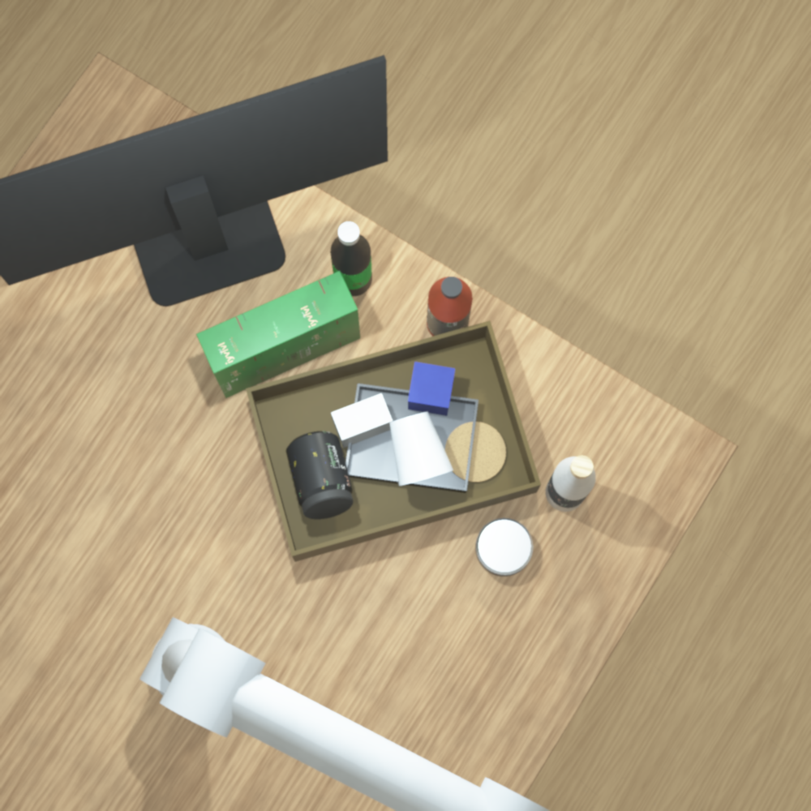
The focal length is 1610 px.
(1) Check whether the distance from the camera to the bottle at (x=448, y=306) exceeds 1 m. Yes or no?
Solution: yes
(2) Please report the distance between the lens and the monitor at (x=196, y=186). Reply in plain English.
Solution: Depth: 2.24 m.
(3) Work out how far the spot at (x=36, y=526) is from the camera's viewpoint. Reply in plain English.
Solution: It's 2.42 m away.
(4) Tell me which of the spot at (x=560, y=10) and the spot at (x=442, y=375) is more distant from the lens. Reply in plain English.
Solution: The spot at (x=560, y=10).
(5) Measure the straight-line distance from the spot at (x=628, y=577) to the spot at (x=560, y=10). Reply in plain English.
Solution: About 1.62 m.
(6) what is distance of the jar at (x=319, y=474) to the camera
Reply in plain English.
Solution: Close to 2.34 m.
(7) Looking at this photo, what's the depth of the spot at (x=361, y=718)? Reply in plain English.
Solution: The spot at (x=361, y=718) sits about 2.36 m away.
